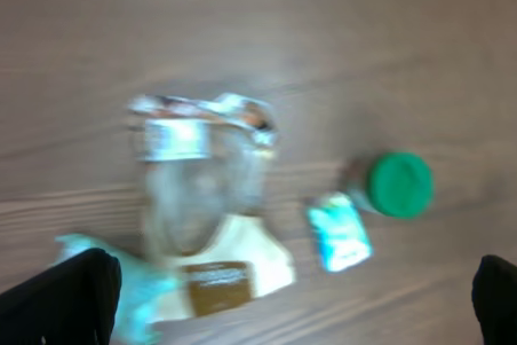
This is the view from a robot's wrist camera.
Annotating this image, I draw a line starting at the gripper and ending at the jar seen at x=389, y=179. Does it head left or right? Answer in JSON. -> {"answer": "right"}
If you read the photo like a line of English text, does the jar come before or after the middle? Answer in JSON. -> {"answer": "after"}
